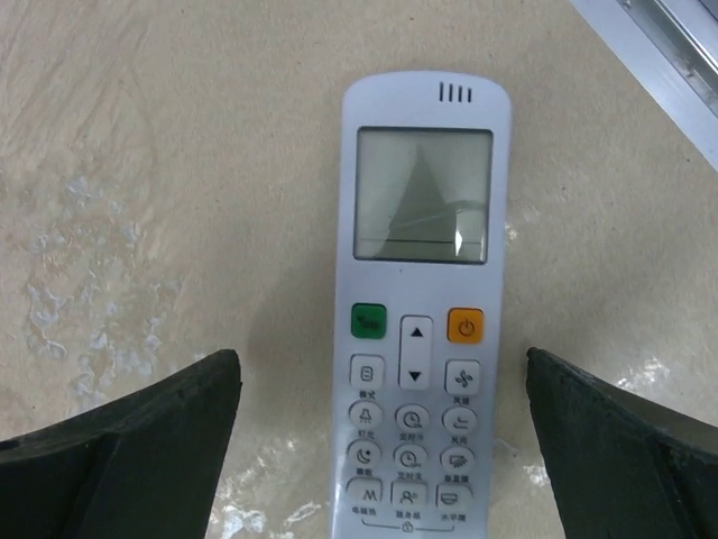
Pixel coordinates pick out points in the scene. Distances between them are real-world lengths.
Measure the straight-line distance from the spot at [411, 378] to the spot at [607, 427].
5.9 centimeters
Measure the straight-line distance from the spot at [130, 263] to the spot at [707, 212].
18.7 centimeters
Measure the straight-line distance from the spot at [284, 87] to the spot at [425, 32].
4.8 centimeters
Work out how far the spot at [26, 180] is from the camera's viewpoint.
17.3 centimeters
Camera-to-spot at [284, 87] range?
15.9 centimeters
